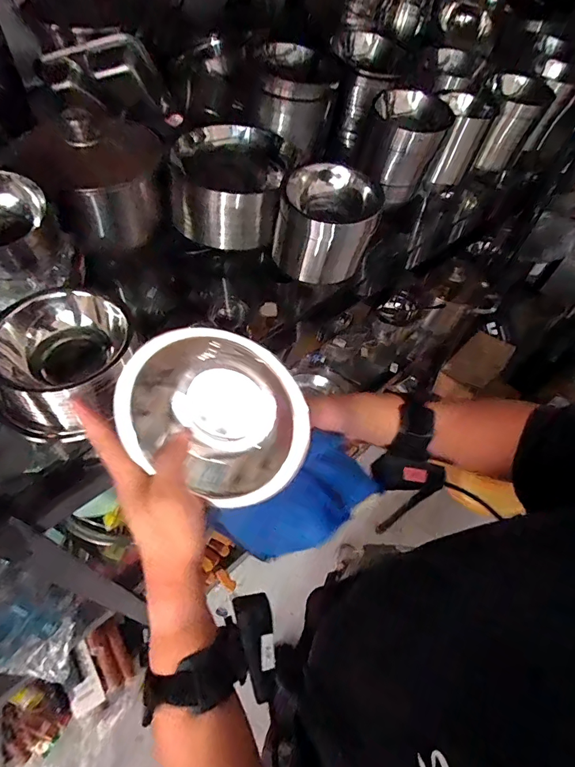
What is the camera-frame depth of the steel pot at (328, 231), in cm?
57.9
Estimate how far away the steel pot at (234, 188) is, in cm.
65.3
